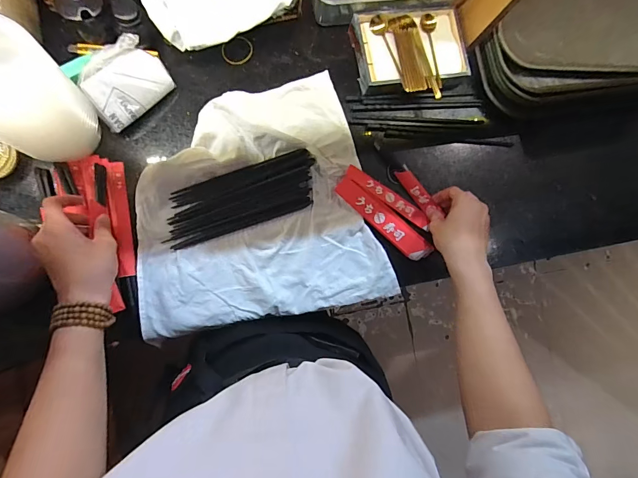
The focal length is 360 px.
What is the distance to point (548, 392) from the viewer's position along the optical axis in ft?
5.239

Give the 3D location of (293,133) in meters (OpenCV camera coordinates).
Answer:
(-0.042, -0.170, 0.577)

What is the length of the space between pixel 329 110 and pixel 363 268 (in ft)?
0.860

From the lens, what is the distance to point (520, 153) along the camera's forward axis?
2.091 ft

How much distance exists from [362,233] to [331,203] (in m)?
0.069

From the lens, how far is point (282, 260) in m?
0.546

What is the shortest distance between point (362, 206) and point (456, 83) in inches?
11.42

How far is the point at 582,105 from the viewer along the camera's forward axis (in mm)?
633

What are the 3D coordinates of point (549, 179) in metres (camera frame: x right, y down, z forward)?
(0.407, -0.105, 0.641)

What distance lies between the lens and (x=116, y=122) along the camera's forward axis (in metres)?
0.502

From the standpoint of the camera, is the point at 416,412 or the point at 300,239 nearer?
the point at 300,239

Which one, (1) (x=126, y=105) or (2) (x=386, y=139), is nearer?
(1) (x=126, y=105)

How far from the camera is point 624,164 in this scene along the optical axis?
64.3 centimetres

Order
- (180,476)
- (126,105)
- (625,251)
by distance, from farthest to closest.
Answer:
(625,251) → (126,105) → (180,476)

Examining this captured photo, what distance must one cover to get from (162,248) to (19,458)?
0.903 feet

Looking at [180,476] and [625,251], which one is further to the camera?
[625,251]

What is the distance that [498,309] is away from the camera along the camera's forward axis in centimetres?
43.5

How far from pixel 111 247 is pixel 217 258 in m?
0.140

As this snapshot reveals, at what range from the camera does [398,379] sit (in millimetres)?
1438

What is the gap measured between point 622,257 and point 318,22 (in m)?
1.722

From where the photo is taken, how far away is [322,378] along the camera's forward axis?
0.352m

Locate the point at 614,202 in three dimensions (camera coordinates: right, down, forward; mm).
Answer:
(515, -64, 632)

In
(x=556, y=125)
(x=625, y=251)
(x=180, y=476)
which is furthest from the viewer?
(x=625, y=251)
